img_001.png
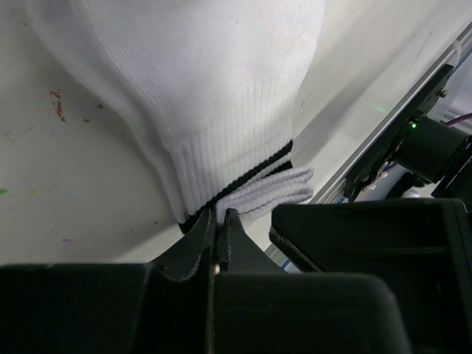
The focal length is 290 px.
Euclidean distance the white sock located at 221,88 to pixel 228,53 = 0.5 in
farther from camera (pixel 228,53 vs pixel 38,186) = pixel 228,53
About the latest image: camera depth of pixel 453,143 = 12.2 in
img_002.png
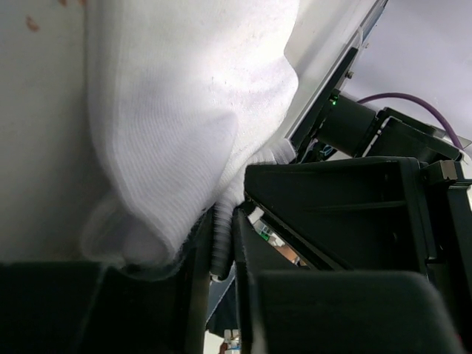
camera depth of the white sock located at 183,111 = 3.3 in
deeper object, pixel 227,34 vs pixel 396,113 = pixel 396,113
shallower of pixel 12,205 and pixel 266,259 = pixel 12,205
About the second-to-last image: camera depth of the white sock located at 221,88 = 4.3 in
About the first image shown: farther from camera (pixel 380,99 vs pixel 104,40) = pixel 380,99
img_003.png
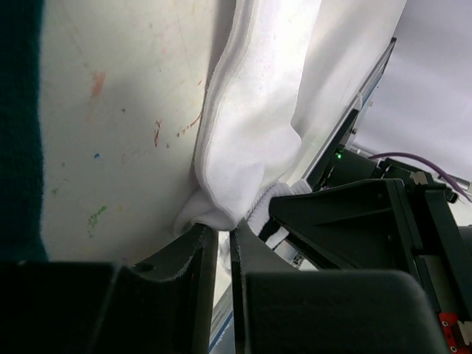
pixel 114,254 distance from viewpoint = 4.0 in
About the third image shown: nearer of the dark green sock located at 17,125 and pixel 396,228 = the dark green sock located at 17,125
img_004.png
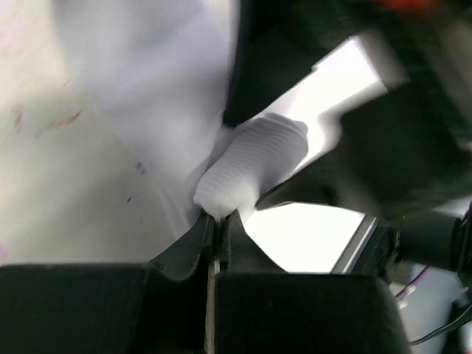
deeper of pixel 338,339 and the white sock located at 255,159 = the white sock located at 255,159
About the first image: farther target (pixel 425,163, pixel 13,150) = pixel 425,163
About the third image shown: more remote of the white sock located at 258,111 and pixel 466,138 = pixel 466,138
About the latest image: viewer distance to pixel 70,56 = 4.7 in
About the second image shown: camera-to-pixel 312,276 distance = 1.3 in
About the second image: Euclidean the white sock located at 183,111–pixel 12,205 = 1.9 in
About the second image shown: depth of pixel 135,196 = 2.8 in
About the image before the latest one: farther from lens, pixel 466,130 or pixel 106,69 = pixel 466,130
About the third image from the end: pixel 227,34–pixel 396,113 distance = 12.0 in
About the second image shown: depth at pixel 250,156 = 6.0 in
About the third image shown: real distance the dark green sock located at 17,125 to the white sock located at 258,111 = 3.8 in
